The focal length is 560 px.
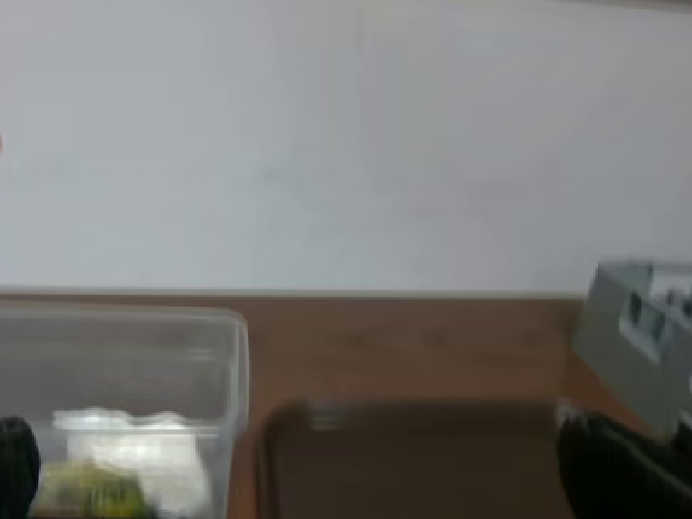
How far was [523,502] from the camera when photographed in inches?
15.91

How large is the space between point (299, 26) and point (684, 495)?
558 mm

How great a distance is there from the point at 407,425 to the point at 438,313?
225 millimetres

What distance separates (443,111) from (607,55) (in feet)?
0.642

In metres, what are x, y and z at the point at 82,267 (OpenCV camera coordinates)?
(-0.297, 0.009, 0.603)

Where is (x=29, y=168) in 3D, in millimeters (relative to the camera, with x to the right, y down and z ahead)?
(-330, -95, 551)

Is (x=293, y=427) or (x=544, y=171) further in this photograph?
(x=544, y=171)

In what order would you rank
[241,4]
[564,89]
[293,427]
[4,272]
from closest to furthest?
[293,427] → [241,4] → [4,272] → [564,89]

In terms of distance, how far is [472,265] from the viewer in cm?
70.7

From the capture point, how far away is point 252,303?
63.7 cm

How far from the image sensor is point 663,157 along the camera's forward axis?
2.308 feet

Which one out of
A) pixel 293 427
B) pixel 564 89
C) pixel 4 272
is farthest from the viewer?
pixel 564 89

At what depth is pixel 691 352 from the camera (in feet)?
1.547

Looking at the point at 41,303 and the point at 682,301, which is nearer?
the point at 41,303

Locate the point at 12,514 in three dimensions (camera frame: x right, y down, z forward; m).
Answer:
(-0.053, 0.041, 0.084)

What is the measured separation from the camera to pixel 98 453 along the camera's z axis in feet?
0.927

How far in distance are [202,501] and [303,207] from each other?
0.374m

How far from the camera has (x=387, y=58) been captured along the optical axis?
1.924 feet

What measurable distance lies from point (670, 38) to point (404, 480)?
0.572m

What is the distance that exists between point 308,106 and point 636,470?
1.803 feet

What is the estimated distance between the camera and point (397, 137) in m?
0.622

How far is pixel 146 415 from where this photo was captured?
41.5 cm

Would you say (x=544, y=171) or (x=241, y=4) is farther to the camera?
(x=544, y=171)
